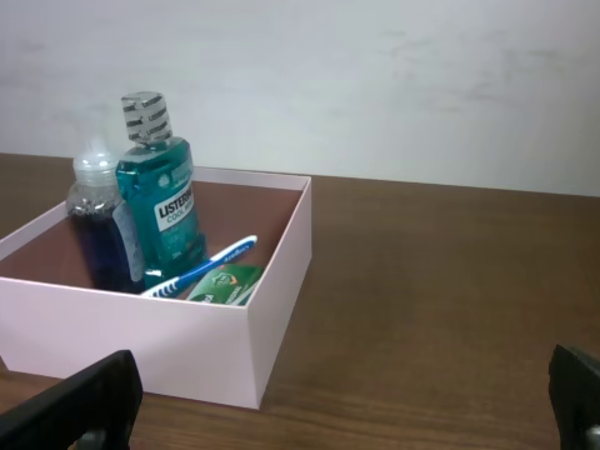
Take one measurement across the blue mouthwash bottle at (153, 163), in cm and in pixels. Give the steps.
True size ≈ 15.7 cm
Opposite edges: (142, 93), (172, 277)
Size in the image = sqrt((172 - 142)^2 + (277 - 93)^2) = 186 px
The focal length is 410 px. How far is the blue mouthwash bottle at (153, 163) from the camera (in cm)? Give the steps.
Depth = focal length * true size / size in the image = 410 * 15.7 / 186 = 34.6 cm
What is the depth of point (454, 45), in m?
0.555
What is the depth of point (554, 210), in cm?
55.1
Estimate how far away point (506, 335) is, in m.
0.344
